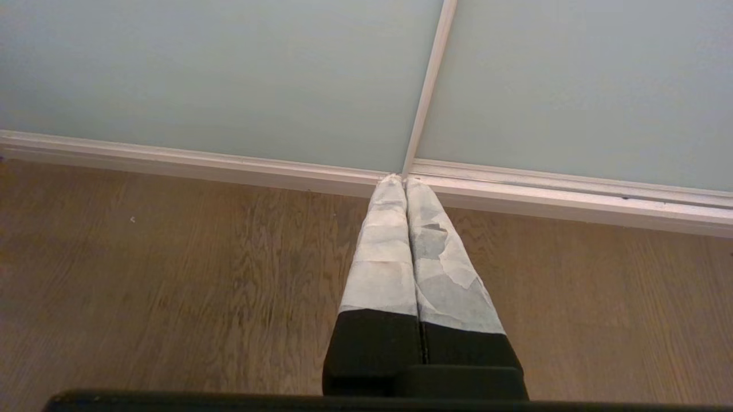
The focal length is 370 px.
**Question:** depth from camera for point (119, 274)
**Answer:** 28.6 in

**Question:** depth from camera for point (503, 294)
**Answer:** 30.0 in

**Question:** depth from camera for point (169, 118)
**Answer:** 26.0 in

